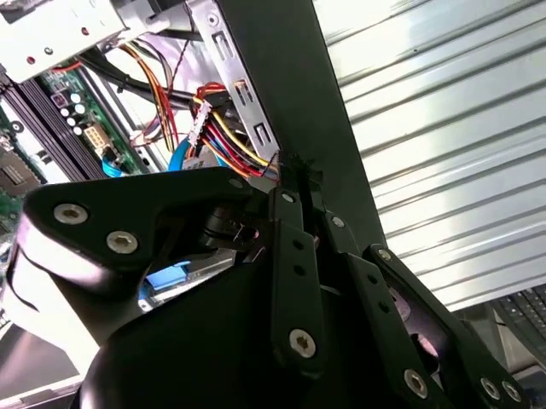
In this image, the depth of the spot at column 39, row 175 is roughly 0.338 meters.
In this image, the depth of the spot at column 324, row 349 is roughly 0.065 meters.
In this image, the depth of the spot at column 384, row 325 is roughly 0.079 meters.
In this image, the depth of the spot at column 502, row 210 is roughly 0.399 meters.
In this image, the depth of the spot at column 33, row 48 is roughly 0.150 meters.
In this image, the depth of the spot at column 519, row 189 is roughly 0.386 meters.
